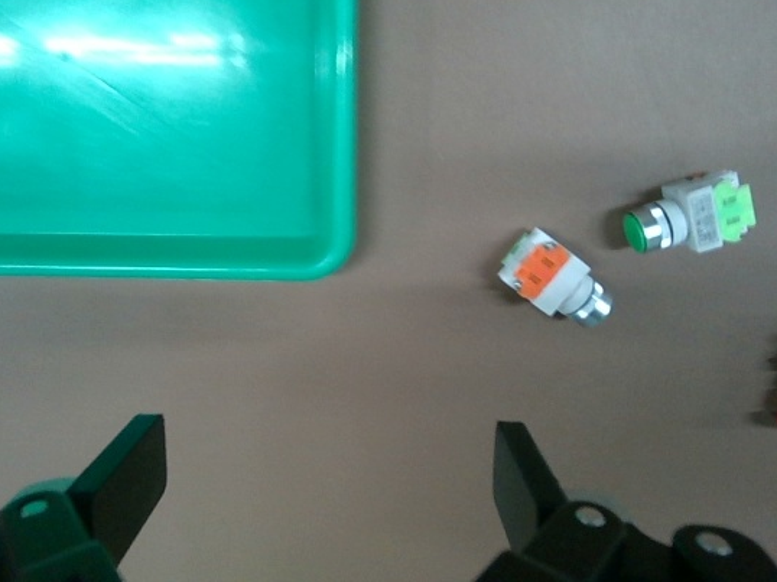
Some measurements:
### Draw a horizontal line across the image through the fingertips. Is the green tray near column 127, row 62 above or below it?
above

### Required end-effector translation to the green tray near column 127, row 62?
left: 128 millimeters, up: 151 millimeters, forward: 171 millimeters

